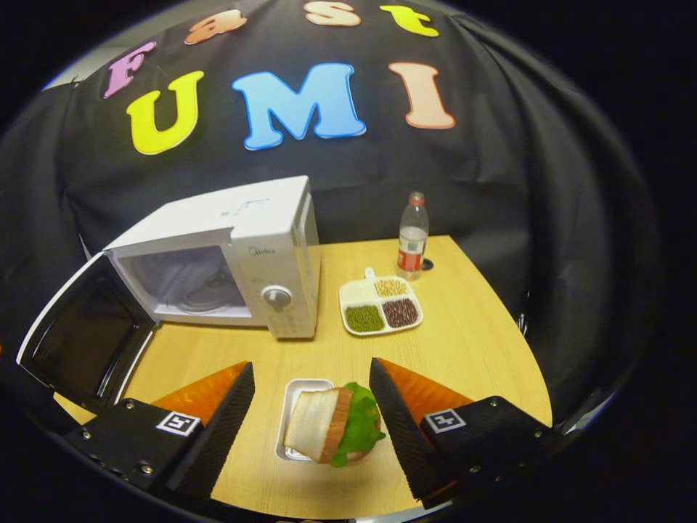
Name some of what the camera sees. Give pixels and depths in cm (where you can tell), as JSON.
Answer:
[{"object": "microwave", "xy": [221, 262]}, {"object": "small tray", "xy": [289, 405]}, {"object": "bottle", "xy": [413, 233], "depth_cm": 46.1}, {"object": "food", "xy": [333, 431], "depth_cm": 17.2}]

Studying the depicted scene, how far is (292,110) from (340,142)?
169mm

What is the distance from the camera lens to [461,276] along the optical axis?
1.741 feet

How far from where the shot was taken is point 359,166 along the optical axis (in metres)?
0.594

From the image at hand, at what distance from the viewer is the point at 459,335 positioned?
38.2 centimetres

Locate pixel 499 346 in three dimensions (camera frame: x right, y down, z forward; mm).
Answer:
(295, 174, 343)

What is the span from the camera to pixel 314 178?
598mm

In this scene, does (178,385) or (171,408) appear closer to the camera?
(171,408)

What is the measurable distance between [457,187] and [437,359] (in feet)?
1.843

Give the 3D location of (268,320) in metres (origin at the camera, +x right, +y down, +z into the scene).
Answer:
(-0.129, 0.112, 0.356)

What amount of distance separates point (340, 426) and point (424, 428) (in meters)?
0.161

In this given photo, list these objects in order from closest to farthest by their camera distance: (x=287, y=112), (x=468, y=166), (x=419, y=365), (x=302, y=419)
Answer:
1. (x=302, y=419)
2. (x=419, y=365)
3. (x=287, y=112)
4. (x=468, y=166)

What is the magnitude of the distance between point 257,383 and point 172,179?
2.190ft

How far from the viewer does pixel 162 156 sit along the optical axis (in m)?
0.451

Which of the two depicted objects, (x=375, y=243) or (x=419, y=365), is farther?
(x=375, y=243)

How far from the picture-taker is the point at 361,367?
1.137 feet

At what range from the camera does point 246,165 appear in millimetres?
547

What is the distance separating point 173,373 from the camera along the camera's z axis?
1.009 ft
